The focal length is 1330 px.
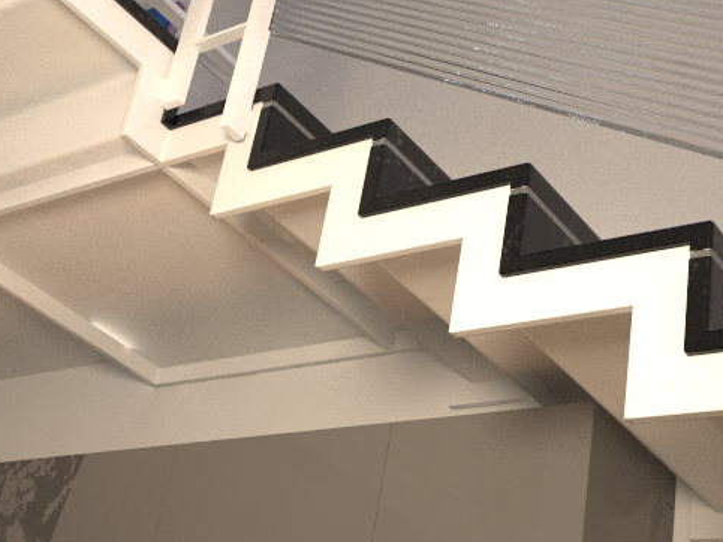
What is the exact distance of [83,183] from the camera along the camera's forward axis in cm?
284

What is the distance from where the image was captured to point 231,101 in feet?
8.35

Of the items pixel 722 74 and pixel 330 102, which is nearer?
pixel 722 74

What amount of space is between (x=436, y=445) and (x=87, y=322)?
4.32ft

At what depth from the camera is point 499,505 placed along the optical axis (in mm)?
2482

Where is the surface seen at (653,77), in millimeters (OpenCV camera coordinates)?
(419, -281, 1973)

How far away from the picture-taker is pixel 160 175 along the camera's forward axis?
2.85 meters

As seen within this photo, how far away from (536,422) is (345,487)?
1.42 feet

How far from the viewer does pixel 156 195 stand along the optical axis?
9.60ft

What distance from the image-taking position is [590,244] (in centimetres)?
194

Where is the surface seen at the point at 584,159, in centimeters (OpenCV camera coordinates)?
(53, -27, 328)

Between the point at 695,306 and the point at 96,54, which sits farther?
the point at 96,54

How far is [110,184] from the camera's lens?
292cm

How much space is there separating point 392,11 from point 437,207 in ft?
1.45

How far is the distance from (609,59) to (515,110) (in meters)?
1.46

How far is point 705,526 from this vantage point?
261 cm

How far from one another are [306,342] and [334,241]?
3.97ft

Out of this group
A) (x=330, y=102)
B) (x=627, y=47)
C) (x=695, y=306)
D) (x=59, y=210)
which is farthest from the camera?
(x=330, y=102)

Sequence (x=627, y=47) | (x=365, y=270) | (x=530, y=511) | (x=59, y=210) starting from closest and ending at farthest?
(x=627, y=47) < (x=530, y=511) < (x=365, y=270) < (x=59, y=210)

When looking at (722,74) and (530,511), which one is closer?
(722,74)

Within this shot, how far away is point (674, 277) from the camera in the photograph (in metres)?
1.85

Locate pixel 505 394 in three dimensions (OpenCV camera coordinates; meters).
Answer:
(0.32, 0.28, 3.03)

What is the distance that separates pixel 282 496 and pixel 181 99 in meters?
0.86
